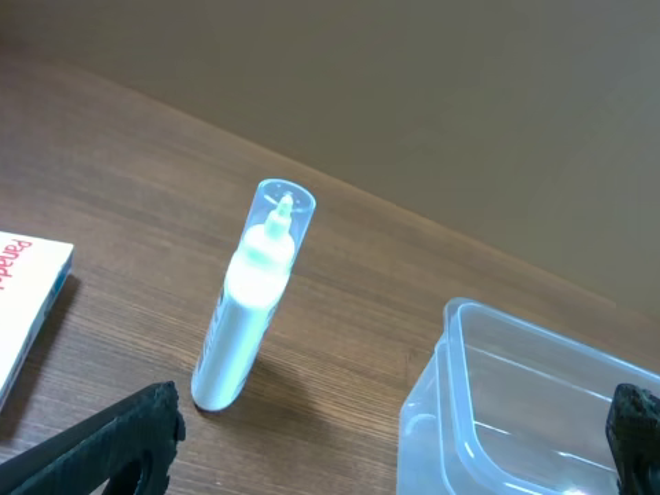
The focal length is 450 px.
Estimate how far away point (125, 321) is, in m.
0.28
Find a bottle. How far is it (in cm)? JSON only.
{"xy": [283, 204], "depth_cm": 22.1}
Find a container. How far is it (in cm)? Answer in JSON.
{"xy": [508, 404], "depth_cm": 31.3}
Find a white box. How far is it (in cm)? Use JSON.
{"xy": [13, 267], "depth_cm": 24.8}
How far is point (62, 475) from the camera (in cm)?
6.3
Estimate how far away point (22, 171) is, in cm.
35.4
